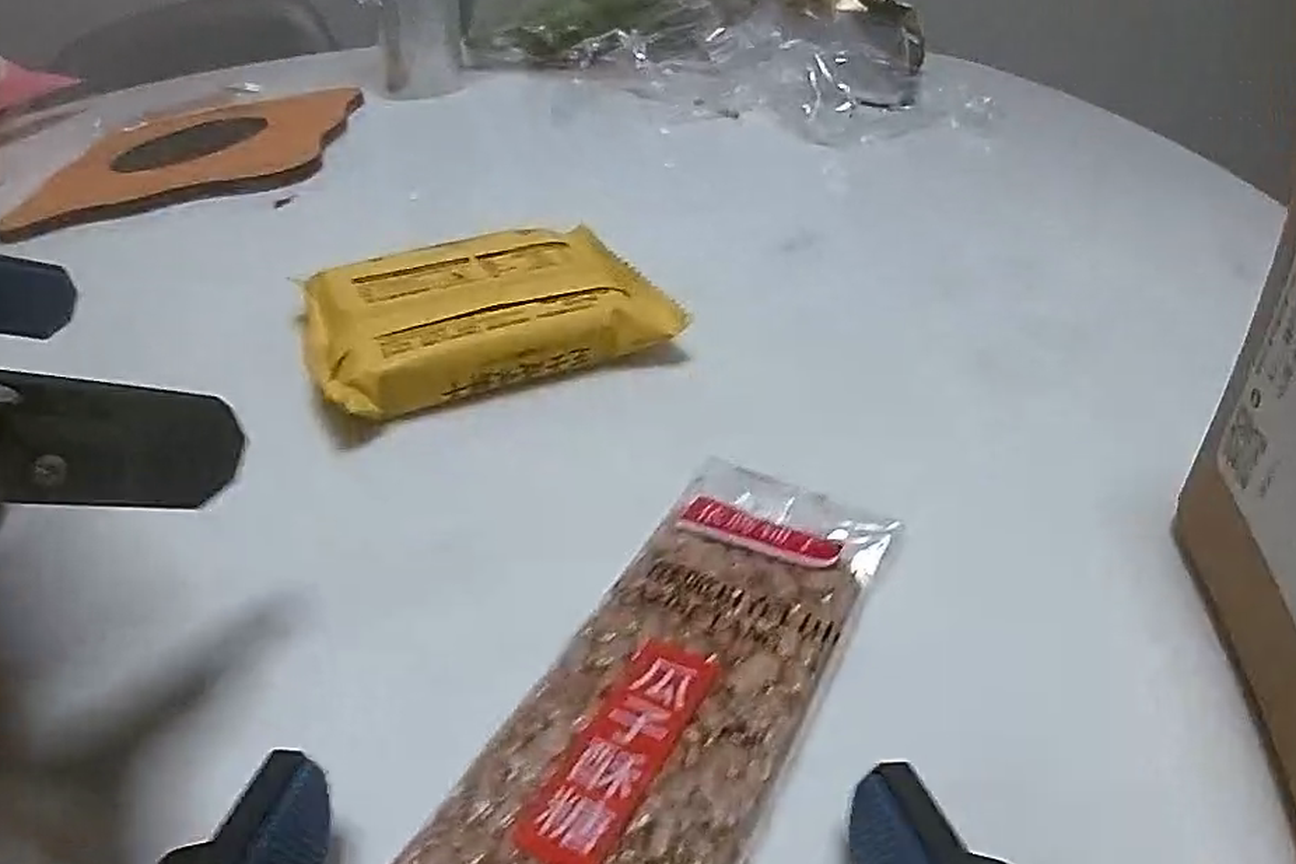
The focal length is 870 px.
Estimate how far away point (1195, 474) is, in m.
0.160
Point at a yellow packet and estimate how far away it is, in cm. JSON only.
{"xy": [444, 322], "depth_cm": 21.0}
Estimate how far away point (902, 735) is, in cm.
13.8
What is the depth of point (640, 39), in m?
0.442
